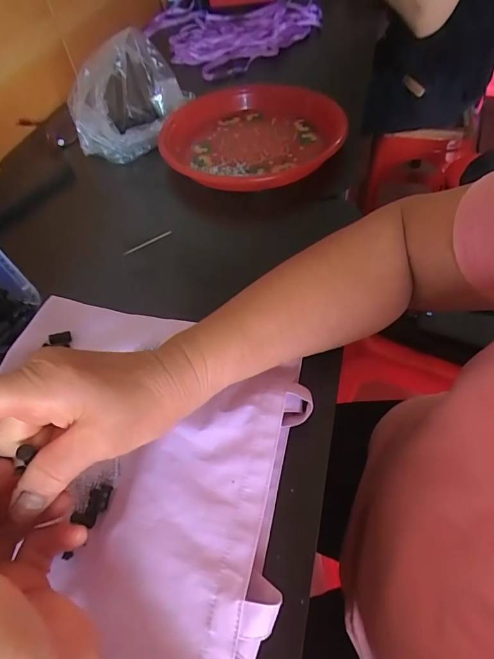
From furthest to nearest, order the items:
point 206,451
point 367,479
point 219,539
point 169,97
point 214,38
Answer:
point 214,38, point 169,97, point 367,479, point 206,451, point 219,539

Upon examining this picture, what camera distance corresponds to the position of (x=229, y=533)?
0.245m

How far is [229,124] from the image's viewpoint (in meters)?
0.565

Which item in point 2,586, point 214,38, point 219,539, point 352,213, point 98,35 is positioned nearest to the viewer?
point 2,586

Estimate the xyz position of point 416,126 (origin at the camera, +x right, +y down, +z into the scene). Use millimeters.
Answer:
(457, -547, 1083)

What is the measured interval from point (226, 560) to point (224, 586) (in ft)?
0.044

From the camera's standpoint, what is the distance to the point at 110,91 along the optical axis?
0.515 metres

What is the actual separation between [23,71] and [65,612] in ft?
2.279

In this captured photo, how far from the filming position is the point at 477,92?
1125 mm

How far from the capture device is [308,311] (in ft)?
0.949

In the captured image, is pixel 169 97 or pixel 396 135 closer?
pixel 169 97

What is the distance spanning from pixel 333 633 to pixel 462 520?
0.288 metres

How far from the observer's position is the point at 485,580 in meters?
0.208

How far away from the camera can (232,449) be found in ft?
0.912

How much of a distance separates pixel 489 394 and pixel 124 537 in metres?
0.241

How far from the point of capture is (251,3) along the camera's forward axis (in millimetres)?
852

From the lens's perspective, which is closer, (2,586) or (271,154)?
(2,586)

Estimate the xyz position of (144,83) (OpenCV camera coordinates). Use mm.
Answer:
(-140, -335, 547)

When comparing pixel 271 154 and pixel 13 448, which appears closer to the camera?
pixel 13 448

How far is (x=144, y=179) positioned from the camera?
1.708 feet

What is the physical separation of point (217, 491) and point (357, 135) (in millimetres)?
985

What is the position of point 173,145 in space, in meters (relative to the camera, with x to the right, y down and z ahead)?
(-0.095, -0.239, 0.522)

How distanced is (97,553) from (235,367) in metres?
0.146
